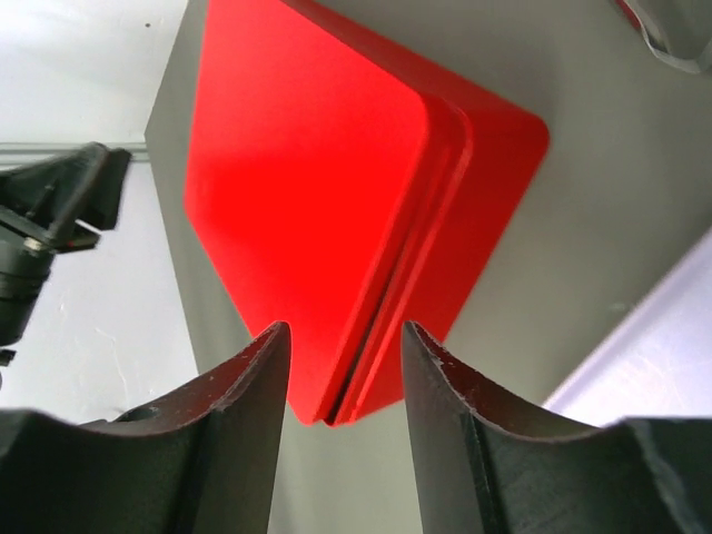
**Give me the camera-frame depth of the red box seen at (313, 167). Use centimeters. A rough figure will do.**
Its depth is about 22cm.

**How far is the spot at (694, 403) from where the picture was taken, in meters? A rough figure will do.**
Somewhere near 0.16m.

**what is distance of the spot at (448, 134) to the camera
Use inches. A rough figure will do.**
Looks like 6in.

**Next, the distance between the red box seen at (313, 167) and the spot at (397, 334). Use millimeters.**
Straight line: 92mm.

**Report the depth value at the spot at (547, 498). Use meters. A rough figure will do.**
0.05m.

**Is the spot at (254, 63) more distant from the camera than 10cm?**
yes

